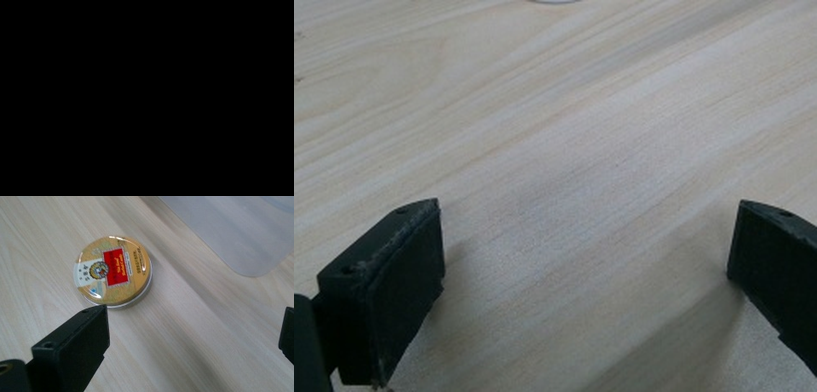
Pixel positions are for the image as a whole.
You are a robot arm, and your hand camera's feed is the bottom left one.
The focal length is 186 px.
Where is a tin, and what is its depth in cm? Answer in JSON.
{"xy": [112, 271], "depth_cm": 16.6}
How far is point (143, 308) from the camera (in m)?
0.18
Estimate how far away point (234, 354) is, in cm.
16.4
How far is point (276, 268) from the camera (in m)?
0.19
